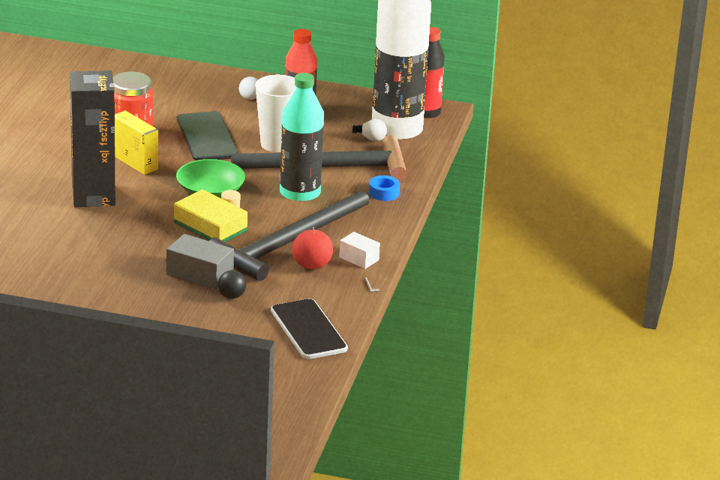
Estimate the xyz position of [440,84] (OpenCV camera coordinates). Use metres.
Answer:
(0.138, -0.266, 4.062)

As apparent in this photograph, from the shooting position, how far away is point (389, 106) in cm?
398.5

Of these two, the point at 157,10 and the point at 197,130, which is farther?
the point at 157,10

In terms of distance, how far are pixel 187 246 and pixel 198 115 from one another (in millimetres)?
498

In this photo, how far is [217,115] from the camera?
4040 mm

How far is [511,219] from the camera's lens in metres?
5.678

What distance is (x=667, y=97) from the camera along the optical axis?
20.568 feet

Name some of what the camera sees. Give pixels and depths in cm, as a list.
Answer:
- box (136, 142): 385.4 cm
- ball (248, 88): 408.7 cm

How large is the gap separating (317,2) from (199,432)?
1.519 meters

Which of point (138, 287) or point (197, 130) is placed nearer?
point (138, 287)

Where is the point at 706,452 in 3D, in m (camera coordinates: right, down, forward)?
(0.714, 0.438, 4.890)

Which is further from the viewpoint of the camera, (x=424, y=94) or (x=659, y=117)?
(x=659, y=117)

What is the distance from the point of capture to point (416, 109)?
13.113 ft

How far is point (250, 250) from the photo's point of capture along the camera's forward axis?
11.919ft

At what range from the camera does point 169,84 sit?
163.32 inches

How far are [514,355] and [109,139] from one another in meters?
1.677

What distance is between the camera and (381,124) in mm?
3983

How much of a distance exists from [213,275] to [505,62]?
9.681 feet
